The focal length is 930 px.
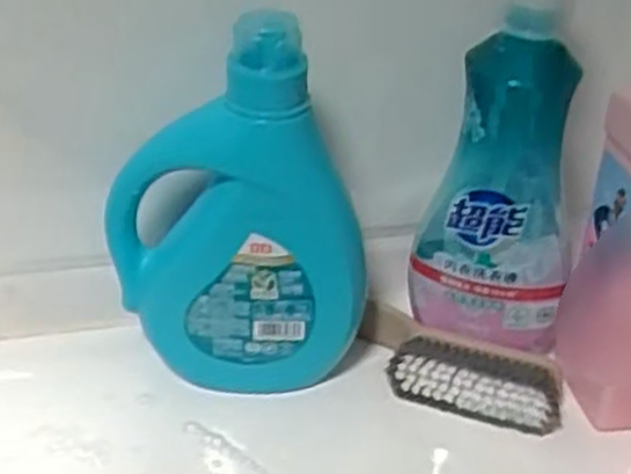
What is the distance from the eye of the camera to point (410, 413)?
1.964 feet

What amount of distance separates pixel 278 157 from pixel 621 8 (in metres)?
0.232

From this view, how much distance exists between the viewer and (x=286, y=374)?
1.944 feet

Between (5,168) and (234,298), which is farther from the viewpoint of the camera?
(5,168)

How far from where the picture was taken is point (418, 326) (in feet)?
1.989

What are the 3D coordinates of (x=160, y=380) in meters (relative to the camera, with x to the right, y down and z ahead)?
(-0.099, 0.092, 0.606)

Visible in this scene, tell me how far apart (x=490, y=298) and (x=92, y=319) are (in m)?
0.269

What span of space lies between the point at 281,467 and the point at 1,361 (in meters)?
0.209

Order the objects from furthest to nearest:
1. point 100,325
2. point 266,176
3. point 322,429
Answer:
1. point 100,325
2. point 322,429
3. point 266,176

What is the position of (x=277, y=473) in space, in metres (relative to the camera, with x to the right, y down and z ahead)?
(-0.022, 0.139, 0.551)

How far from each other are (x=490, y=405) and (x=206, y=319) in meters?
0.183

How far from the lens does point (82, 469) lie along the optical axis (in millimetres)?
551

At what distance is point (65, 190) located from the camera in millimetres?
703

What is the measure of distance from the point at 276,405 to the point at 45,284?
17.3 cm

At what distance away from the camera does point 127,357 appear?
0.634 meters

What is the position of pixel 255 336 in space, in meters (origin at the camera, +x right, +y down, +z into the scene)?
(-0.036, 0.061, 0.570)

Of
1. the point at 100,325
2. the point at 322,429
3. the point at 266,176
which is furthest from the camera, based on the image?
the point at 100,325

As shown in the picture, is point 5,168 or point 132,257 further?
point 5,168

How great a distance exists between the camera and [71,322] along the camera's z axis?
0.640 m

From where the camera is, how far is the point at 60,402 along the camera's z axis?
61.2 centimetres

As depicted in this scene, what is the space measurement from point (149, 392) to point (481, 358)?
21.0cm

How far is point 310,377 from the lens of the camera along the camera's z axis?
0.599 meters

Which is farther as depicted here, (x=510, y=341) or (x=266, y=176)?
(x=510, y=341)
